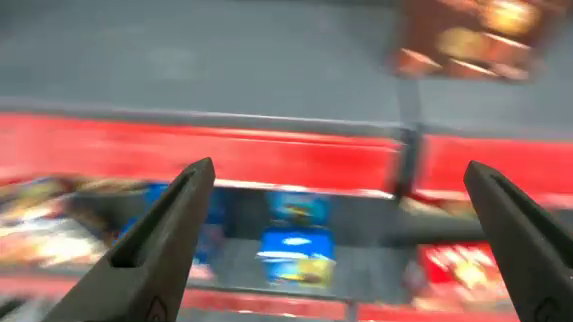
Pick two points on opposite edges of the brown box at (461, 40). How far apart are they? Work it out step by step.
Physical size ≈ 8.5 cm
Edges: (403, 40), (547, 40)
Size in the image = 547 - 403 = 144 px
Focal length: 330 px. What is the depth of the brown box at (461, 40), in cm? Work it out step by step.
Depth = focal length * physical size / size in the image = 330 * 8.5 / 144 = 19.5 cm
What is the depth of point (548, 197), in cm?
22.2
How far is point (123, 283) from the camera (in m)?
0.071
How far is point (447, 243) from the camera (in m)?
0.591
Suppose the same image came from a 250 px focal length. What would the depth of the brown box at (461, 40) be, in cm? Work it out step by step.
Depth = focal length * physical size / size in the image = 250 * 8.5 / 144 = 14.8 cm
